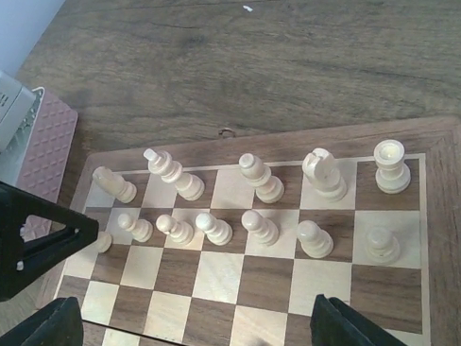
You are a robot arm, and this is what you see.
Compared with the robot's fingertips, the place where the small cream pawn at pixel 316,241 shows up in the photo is higher.
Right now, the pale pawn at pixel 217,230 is 5.2 in from the gripper tips.
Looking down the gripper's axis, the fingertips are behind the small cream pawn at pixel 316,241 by 3.4 in.
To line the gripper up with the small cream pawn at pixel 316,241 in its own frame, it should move 2.4 in right and 1.3 in down.
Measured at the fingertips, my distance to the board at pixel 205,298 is 5.3 in.
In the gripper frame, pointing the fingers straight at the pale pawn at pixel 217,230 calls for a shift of 0.5 in right and 1.9 in down.
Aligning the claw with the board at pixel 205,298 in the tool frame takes 0.3 in right and 3.3 in down.
